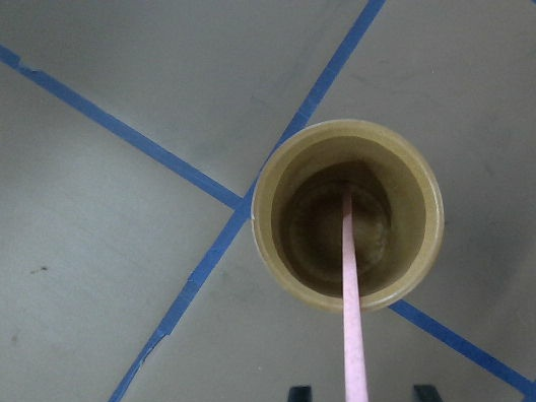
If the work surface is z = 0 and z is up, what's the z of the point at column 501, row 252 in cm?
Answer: 0.0 cm.
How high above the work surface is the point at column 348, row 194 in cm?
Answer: 2.2 cm.
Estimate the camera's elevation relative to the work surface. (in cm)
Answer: 32.5 cm.
